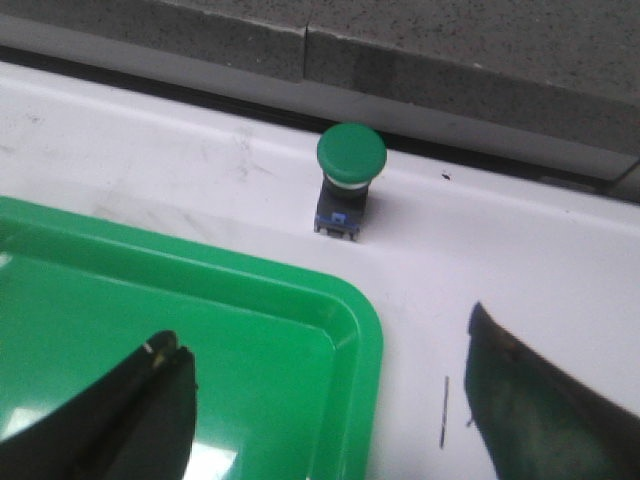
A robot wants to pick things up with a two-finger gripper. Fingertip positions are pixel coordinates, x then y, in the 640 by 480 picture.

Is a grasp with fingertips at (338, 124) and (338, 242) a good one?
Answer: Yes

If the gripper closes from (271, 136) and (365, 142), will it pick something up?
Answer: No

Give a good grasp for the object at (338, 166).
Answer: [[295, 168], [395, 193]]

